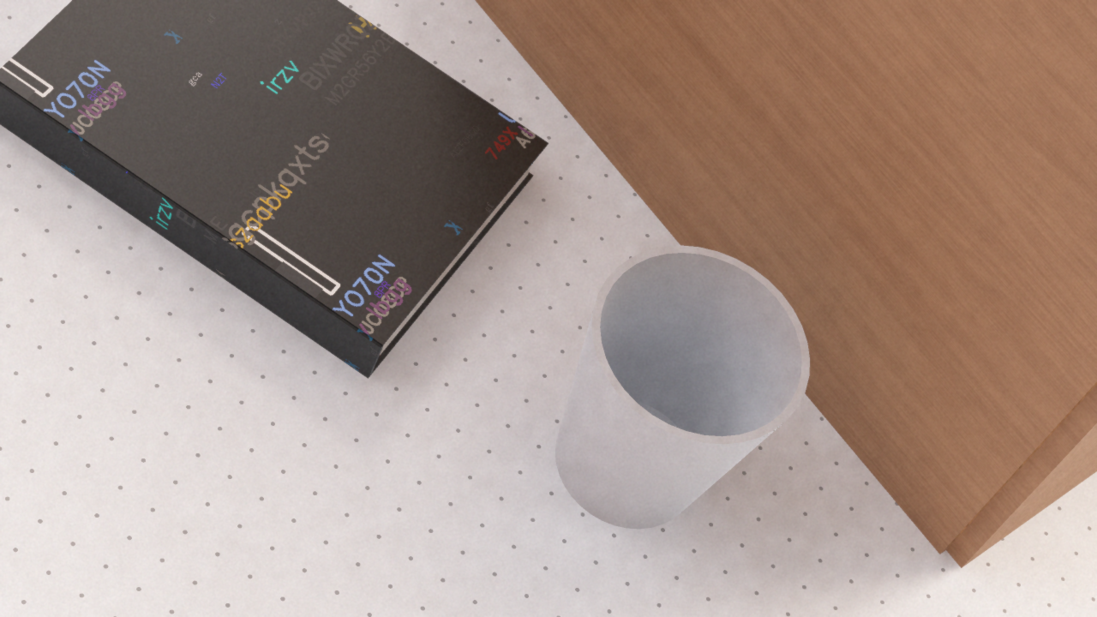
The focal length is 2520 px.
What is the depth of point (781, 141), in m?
0.922
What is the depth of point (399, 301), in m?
0.922
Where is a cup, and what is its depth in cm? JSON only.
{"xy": [686, 373], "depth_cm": 93.3}
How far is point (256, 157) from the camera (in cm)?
93.9
